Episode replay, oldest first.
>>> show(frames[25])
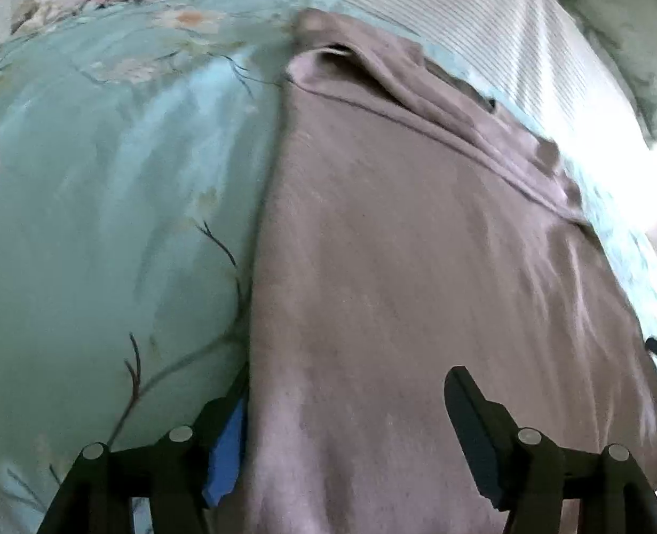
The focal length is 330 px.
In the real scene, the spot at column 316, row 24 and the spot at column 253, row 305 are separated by 0.380 metres, point to point.
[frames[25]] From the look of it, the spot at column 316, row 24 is 0.333 metres from the camera.
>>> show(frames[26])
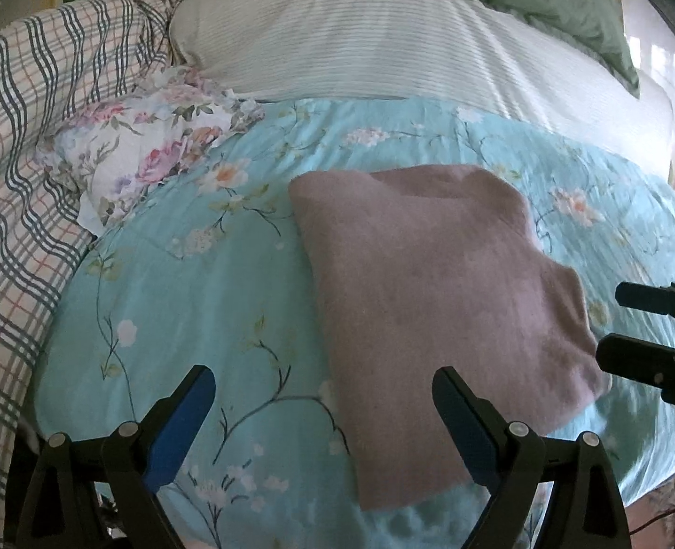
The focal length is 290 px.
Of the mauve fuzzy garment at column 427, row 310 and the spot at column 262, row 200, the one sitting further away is the spot at column 262, row 200.
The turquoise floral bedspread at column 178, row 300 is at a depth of 0.260 metres.
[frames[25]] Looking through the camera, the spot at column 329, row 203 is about 0.181 metres away.
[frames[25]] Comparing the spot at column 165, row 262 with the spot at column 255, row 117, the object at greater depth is the spot at column 255, row 117.
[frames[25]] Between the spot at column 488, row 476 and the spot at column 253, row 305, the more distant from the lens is the spot at column 253, row 305.
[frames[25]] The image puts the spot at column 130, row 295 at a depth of 0.107 metres.
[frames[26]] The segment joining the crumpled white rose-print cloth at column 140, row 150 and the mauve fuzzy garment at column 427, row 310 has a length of 0.498 metres.
